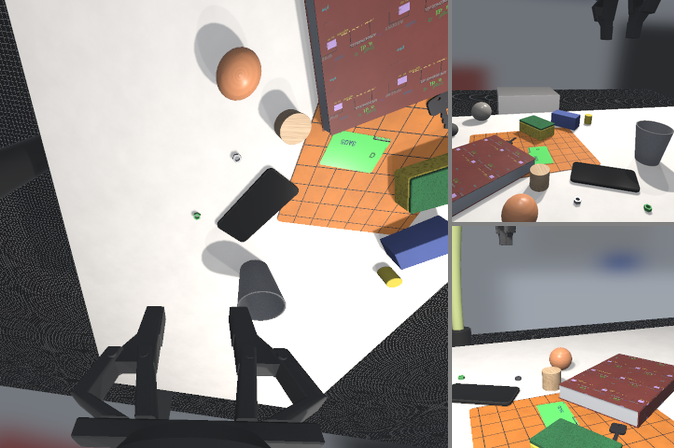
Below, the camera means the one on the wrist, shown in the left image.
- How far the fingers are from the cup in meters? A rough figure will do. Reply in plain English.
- My estimate: 0.33 m.
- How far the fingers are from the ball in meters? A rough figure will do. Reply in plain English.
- My estimate: 0.27 m.
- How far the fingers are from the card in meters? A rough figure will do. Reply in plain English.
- My estimate: 0.37 m.
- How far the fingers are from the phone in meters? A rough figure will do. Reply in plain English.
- My estimate: 0.31 m.
